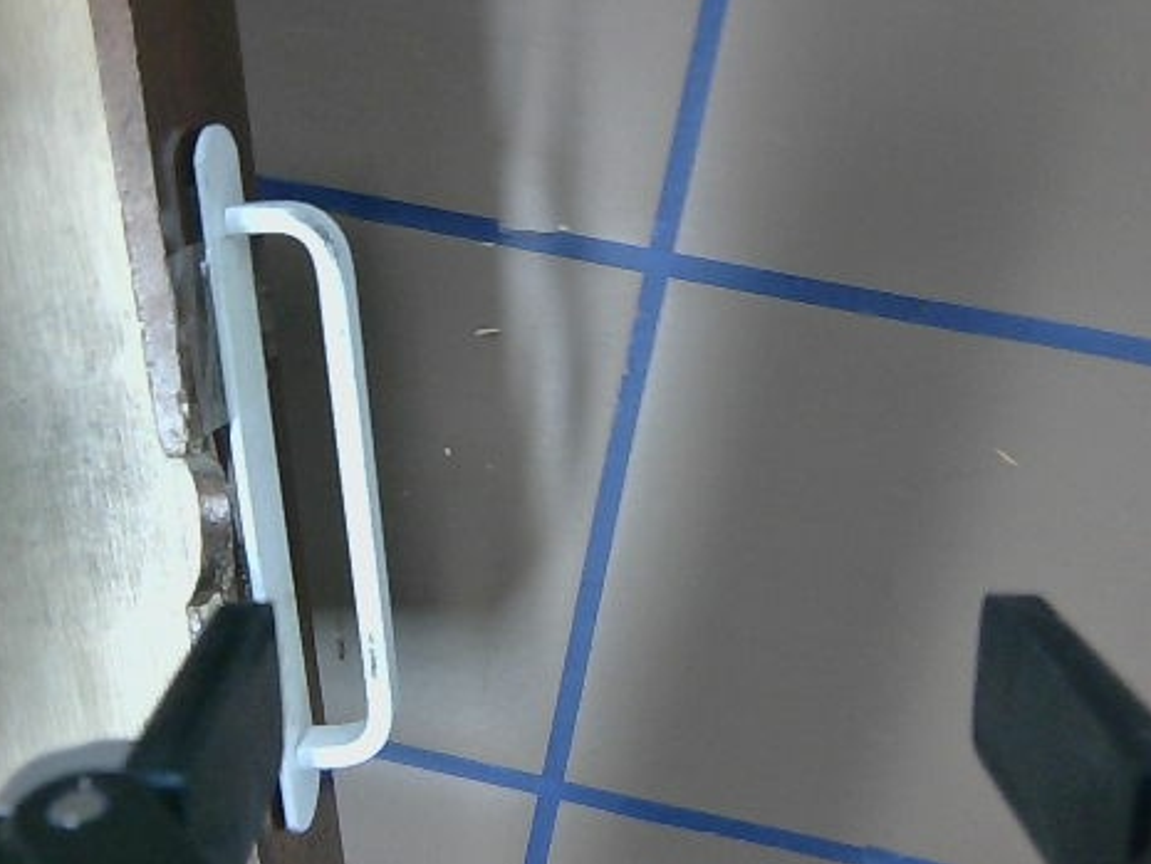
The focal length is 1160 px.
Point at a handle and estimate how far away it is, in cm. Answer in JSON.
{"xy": [315, 746], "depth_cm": 33.5}
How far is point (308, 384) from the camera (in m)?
0.471
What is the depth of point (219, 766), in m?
0.118
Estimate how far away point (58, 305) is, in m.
0.349
